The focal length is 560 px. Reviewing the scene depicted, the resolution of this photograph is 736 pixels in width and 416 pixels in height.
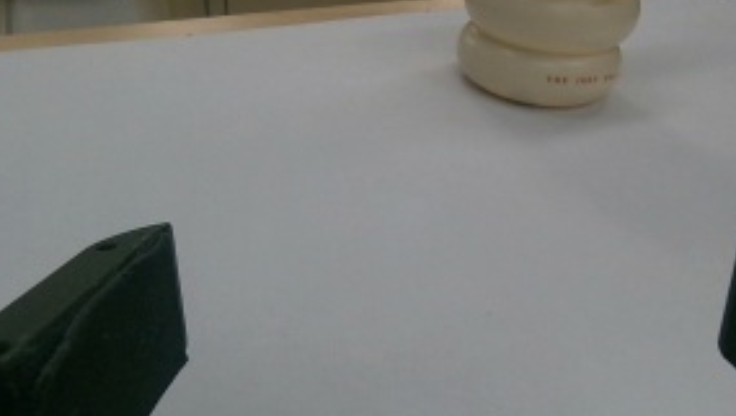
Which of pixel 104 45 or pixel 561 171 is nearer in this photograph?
pixel 561 171

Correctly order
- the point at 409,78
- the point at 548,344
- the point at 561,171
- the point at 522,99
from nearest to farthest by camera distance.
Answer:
the point at 548,344 → the point at 561,171 → the point at 522,99 → the point at 409,78

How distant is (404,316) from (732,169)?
8.50 inches

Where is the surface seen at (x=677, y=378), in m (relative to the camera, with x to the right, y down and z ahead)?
(0.101, 0.055, 0.174)

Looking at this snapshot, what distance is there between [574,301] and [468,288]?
39 mm

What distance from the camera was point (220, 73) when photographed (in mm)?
354

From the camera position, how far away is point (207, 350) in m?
0.177

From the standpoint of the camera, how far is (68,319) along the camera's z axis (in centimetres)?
6.6

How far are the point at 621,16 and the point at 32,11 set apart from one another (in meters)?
2.941

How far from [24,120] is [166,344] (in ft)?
0.845

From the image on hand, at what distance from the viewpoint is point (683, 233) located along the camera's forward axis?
0.240 m

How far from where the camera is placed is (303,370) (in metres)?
0.172

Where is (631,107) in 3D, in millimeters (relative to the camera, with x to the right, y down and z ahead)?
(167, -64, 349)

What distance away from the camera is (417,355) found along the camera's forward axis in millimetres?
179

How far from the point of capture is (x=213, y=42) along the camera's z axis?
398 millimetres

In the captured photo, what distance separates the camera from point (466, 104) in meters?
0.336

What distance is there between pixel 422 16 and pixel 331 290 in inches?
13.35

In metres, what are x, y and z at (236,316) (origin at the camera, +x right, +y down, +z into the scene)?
(-0.044, 0.037, 0.189)

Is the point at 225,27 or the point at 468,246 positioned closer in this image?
the point at 468,246

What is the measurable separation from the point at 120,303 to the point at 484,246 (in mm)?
171

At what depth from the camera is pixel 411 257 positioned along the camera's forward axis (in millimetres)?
219

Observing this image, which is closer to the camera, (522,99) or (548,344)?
(548,344)

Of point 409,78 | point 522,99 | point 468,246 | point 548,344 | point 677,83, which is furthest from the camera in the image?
point 677,83
